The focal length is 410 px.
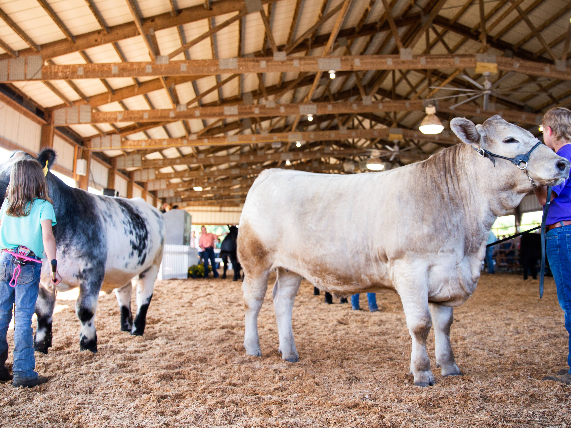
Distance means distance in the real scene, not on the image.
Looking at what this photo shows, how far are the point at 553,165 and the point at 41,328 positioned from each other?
12.0 feet

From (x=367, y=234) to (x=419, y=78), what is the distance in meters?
15.2

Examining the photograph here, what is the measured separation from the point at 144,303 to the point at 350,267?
2.33m

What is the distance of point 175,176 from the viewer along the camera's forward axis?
22444 mm

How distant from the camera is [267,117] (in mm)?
18258

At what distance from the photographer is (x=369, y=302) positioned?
18.4 feet

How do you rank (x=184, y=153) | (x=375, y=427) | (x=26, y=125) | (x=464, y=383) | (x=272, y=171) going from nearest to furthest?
(x=375, y=427) → (x=464, y=383) → (x=272, y=171) → (x=26, y=125) → (x=184, y=153)

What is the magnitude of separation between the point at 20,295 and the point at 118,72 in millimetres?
7190

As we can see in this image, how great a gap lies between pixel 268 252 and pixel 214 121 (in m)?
14.1

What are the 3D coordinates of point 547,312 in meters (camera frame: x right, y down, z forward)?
(3.43, 1.29, 5.33)

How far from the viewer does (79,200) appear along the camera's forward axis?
327 cm

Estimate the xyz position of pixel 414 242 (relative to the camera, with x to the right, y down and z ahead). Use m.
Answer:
(0.76, 0.16, 2.41)

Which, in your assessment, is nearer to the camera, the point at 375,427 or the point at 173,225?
the point at 375,427

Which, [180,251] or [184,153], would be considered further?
[184,153]

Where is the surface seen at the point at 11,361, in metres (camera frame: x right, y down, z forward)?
(-1.92, 1.03, 2.93)

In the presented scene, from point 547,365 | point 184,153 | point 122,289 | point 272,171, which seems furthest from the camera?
point 184,153

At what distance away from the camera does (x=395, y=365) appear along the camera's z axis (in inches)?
113

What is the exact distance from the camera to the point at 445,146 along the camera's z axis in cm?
2292

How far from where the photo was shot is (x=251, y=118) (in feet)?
56.4

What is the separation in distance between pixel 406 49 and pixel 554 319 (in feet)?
21.5

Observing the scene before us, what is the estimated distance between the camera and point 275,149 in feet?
72.7

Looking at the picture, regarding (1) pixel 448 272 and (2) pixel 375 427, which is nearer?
(2) pixel 375 427

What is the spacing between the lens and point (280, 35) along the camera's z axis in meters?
11.2
